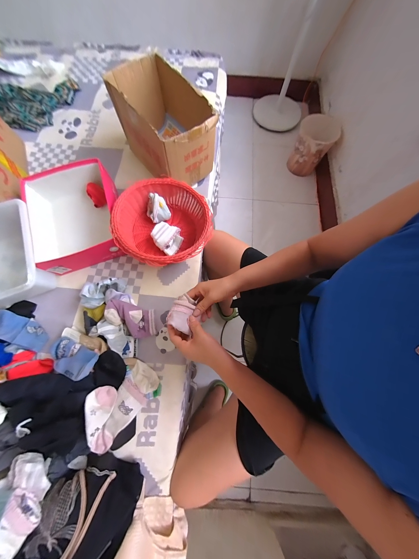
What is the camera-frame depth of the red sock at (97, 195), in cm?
63.9
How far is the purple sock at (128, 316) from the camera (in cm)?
52.1
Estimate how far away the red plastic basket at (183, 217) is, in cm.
57.0
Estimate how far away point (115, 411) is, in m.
0.42
